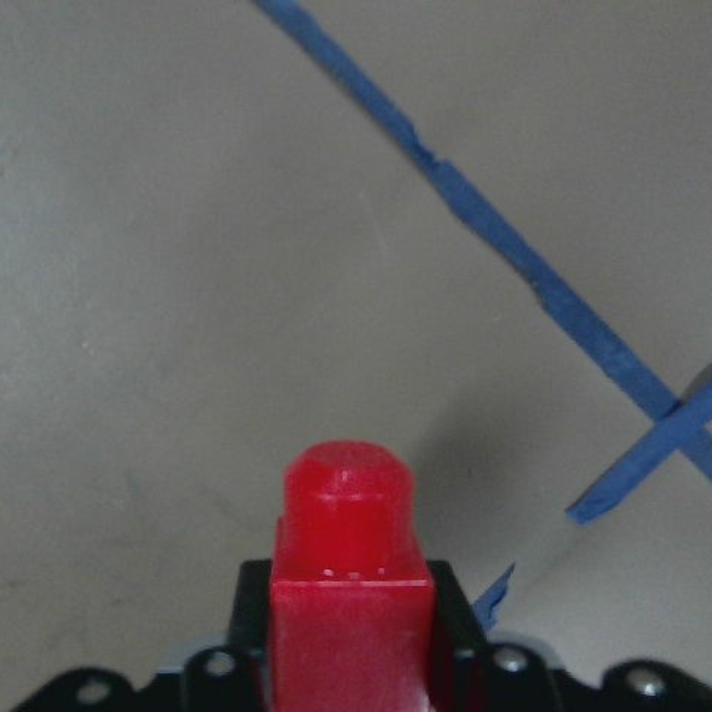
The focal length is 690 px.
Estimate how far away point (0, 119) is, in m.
0.185
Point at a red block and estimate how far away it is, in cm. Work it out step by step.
Position in the image: (352, 582)
Opposite edges: (272, 577), (430, 577)
Size in the image = 430 − 272 = 158 px
Actual size ≈ 3.1 cm
Distance = focal length × actual size / size in the image = 690 × 3.1 / 158 = 13.5 cm
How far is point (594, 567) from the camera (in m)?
0.212
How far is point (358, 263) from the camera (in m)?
0.194
